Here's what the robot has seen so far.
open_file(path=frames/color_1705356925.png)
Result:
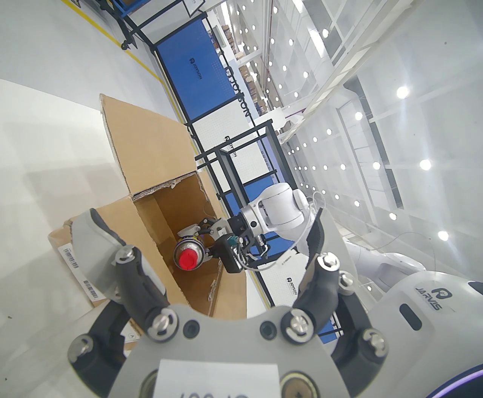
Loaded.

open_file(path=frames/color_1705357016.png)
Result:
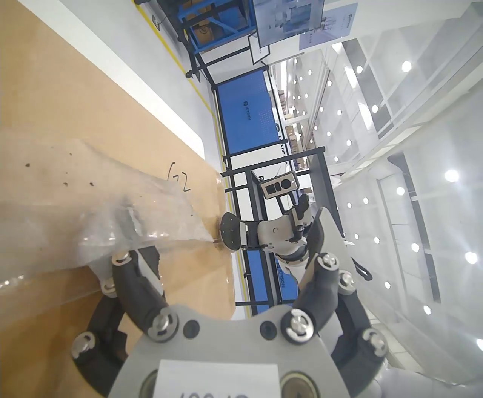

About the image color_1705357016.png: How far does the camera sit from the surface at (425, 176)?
3.46 meters
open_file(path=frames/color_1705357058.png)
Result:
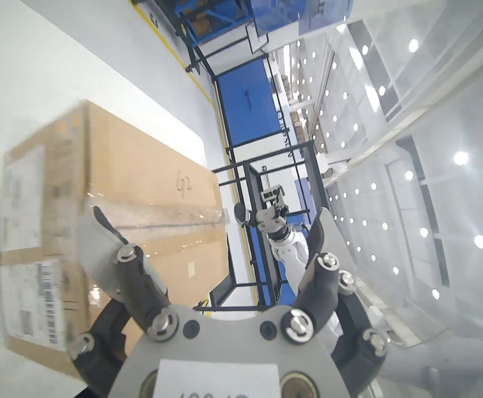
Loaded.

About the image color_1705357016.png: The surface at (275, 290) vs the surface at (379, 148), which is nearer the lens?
The surface at (275, 290)
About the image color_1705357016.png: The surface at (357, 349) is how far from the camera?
0.06 meters
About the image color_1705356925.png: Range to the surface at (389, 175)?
4.29 meters
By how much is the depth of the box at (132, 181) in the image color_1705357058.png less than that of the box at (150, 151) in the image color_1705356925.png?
0.08 meters
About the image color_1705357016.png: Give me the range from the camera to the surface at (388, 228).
4.06 meters
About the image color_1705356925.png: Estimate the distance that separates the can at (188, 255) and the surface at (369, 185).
5.97 meters
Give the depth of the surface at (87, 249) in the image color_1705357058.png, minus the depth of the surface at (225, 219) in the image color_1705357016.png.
-0.19 meters
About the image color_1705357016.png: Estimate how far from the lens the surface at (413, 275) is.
3.71 meters
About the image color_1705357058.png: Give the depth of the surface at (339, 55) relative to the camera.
3.98 meters
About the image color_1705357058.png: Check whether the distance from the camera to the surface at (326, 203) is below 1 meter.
Yes
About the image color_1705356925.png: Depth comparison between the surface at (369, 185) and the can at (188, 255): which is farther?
The surface at (369, 185)
